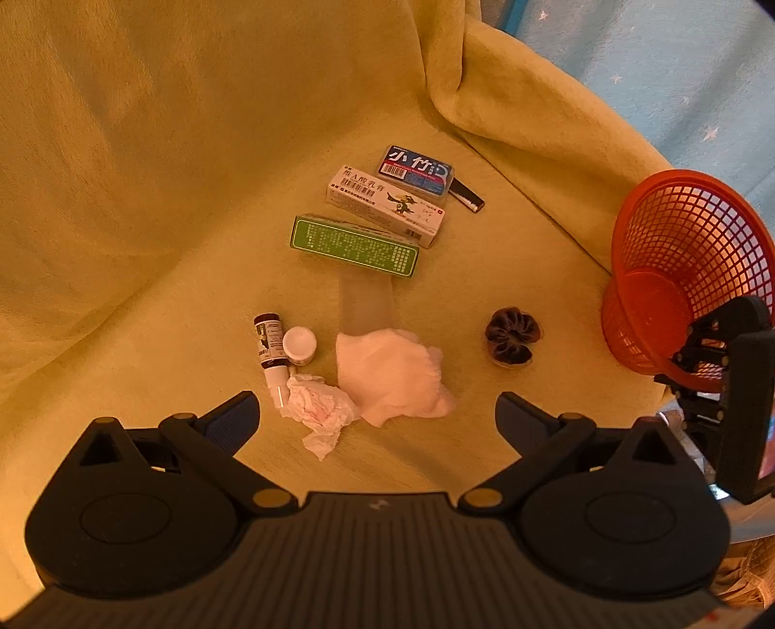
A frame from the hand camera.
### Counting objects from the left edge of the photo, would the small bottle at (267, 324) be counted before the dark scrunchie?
yes

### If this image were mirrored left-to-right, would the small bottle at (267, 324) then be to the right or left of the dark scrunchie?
right

